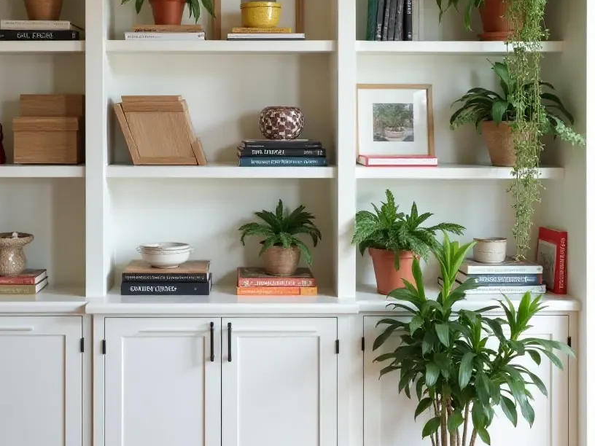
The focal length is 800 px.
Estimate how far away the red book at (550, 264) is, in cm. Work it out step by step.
Edges: (552, 228), (551, 292)
Actual span ≈ 24.5 cm
Span in the image = √((552 − 551)² + (292 − 228)²) = 64 px
Depth = focal length × actual span / span in the image = 800 × 24.5 / 64 = 306.2 cm
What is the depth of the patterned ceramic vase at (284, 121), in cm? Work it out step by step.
Edges: (258, 122), (304, 122)
Actual span ≈ 18.0 cm
Span in the image = 304 − 258 = 46 px
Depth = focal length × actual span / span in the image = 800 × 18.0 / 46 = 313.0 cm
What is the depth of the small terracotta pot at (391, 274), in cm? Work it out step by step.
Edges: (386, 249), (386, 295)
Actual span ≈ 17.2 cm
Span in the image = 295 − 249 = 46 px
Depth = focal length × actual span / span in the image = 800 × 17.2 / 46 = 299.1 cm
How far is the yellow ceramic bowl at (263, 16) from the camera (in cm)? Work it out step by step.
Edges: (241, 14), (281, 14)
Actual span ≈ 15.3 cm
Span in the image = 281 − 241 = 40 px
Depth = focal length × actual span / span in the image = 800 × 15.3 / 40 = 306.0 cm
